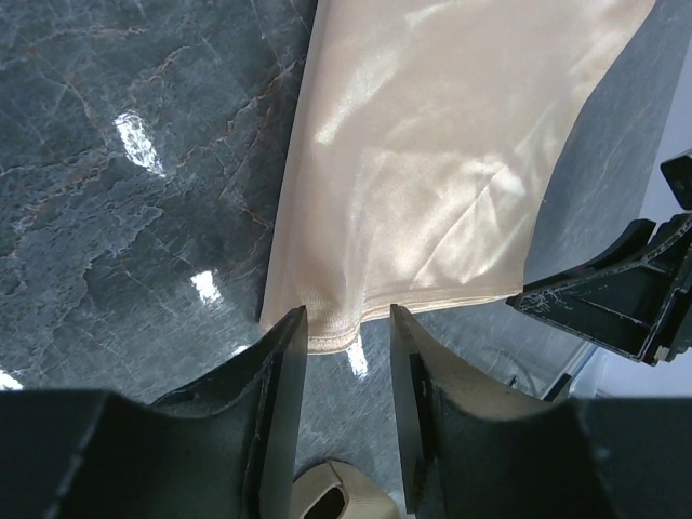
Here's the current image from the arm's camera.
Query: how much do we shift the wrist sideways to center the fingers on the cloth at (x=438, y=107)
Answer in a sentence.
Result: In the left-right direction, the cloth at (x=438, y=107) is displaced from the claw by 4 cm right.
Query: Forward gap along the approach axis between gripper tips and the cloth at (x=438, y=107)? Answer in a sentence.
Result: Counting only the direction the gripper points, the cloth at (x=438, y=107) is ahead of the jaw tips by 11 cm.
